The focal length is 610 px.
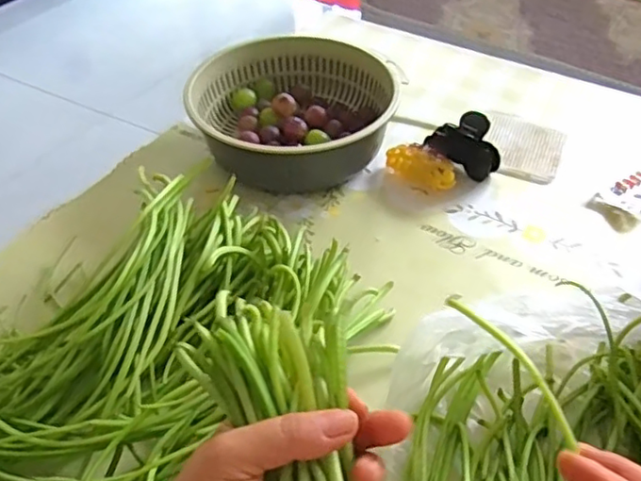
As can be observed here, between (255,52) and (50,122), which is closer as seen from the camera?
(255,52)

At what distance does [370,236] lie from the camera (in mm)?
598

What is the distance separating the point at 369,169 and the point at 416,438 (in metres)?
0.326

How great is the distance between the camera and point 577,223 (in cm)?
61.5

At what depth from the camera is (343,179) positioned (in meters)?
0.662

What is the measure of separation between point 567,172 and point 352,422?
1.597ft

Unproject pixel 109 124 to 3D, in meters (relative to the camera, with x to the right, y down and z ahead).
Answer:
(-0.545, -0.300, 1.634)

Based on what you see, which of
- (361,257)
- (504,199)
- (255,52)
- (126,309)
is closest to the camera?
(126,309)

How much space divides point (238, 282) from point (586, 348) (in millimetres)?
296

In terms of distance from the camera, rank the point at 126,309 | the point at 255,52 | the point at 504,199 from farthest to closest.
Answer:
the point at 255,52 > the point at 504,199 > the point at 126,309

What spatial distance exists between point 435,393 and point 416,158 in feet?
0.922

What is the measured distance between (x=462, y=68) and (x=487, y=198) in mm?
248

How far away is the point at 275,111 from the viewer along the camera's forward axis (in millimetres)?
697

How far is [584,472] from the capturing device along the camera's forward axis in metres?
0.272

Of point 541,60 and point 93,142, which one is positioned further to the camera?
point 93,142

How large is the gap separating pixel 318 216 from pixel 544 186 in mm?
248

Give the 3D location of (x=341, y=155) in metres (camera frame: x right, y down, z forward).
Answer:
(0.023, -0.090, 0.648)

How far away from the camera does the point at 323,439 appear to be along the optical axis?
278 mm

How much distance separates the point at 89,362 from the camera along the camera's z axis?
1.469 feet

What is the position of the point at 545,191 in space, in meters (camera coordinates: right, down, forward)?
(0.241, -0.052, 0.644)

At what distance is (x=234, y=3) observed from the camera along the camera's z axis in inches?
92.98

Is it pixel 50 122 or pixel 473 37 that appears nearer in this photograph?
pixel 473 37

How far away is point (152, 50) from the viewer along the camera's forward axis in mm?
2305
